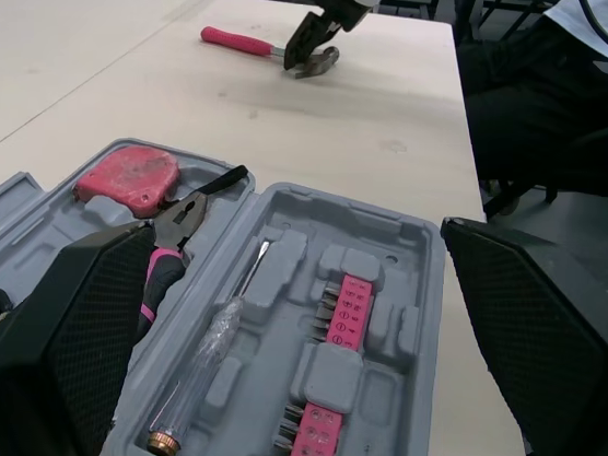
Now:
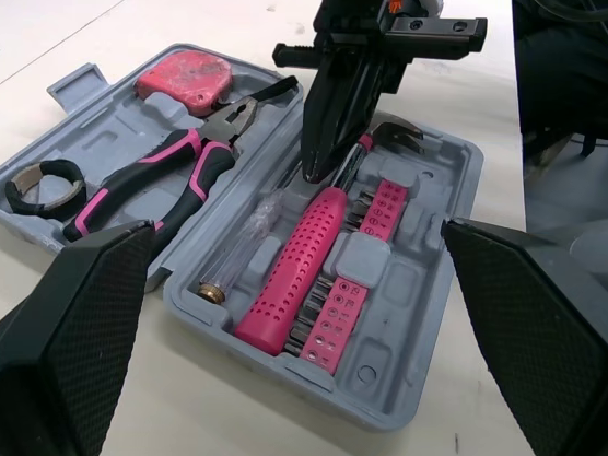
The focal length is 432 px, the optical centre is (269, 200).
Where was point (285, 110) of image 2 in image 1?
[237, 204]
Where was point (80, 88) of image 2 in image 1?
[10, 200]
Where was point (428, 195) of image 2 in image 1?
[394, 286]
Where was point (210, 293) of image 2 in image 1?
[161, 445]
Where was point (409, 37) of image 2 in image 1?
moved
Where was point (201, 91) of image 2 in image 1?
[146, 190]
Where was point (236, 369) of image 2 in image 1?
out of view
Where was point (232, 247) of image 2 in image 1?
[186, 377]
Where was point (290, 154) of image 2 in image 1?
[245, 255]
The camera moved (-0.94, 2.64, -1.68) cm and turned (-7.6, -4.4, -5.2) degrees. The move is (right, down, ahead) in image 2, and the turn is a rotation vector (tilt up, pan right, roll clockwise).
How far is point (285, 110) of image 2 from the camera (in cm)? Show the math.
In image 1: (237, 204)
Lens distortion: small
Corrected for the turn = (237, 204) rotated by (7.6, 4.4, 5.2) degrees = (272, 145)
Parallax in y = 145 − 110 = 35 px
Pixels from centre = 145 − 200 = -55 px
Depth = (focal length × move down − pixels from centre × move ahead) ÷ parallax = (432 × 2.64 − (-55) × (-1.68)) ÷ 35 = (1140.48 − 92.4) ÷ 35 = 1048.08 ÷ 35 = 29.9 cm
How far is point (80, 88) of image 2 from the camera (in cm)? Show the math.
In image 1: (10, 200)
Lens distortion: small
Corrected for the turn = (10, 200) rotated by (7.6, 4.4, 5.2) degrees = (54, 122)
Parallax in y = 122 − 88 = 34 px
Pixels from centre = 122 − 200 = -78 px
Depth = (focal length × move down − pixels from centre × move ahead) ÷ parallax = (432 × 2.64 − (-78) × (-1.68)) ÷ 34 = (1140.48 − 131.04) ÷ 34 = 1009.44 ÷ 34 = 29.7 cm
